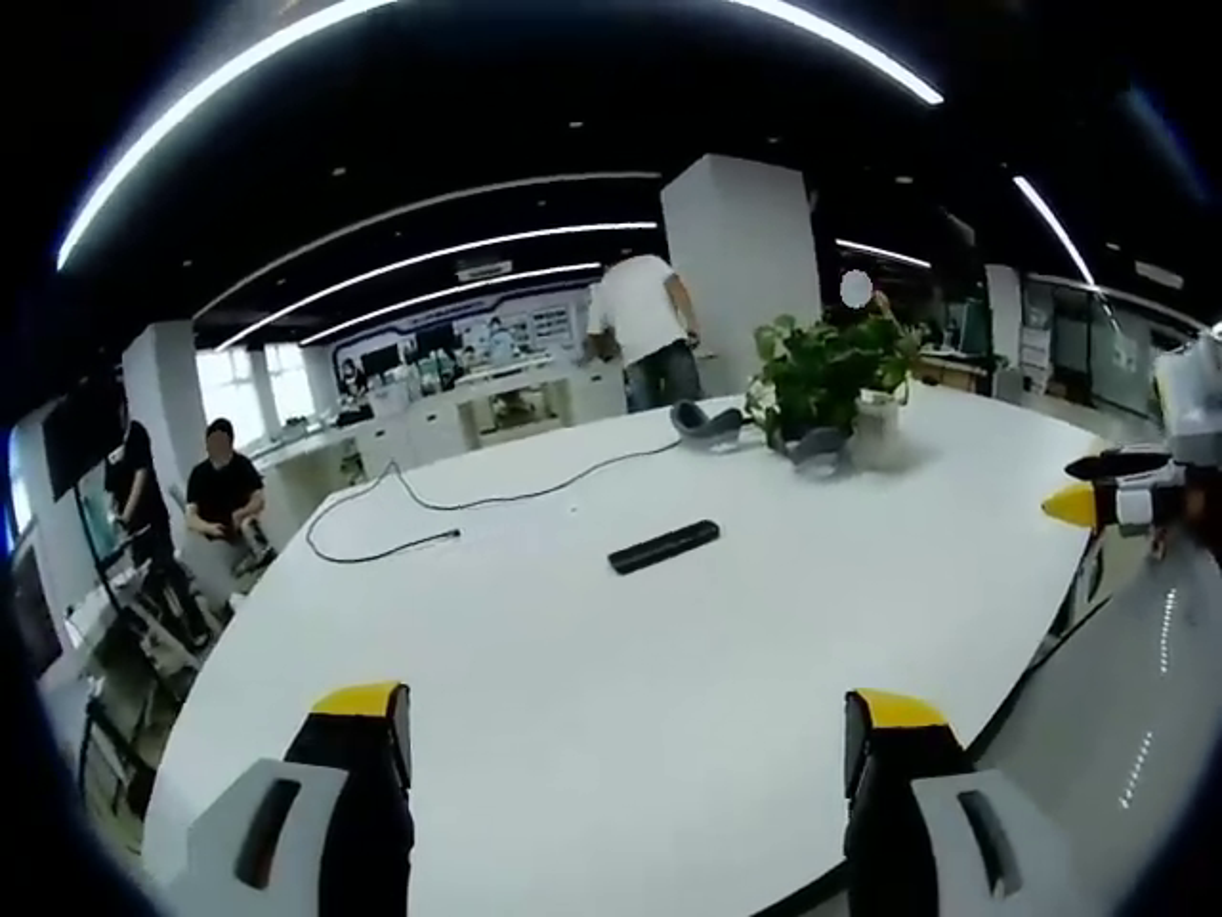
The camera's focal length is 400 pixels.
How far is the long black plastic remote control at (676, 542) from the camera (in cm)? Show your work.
Physical span: about 14.9 cm
Edges: (611, 566), (719, 527)
Span in the image = sqrt((719 - 611)^2 + (566 - 527)^2) = 115 px
Depth = focal length * physical span / span in the image = 400 * 14.9 / 115 = 51.8 cm
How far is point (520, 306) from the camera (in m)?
4.532
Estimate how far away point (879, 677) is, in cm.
26.7
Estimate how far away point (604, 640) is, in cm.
37.2
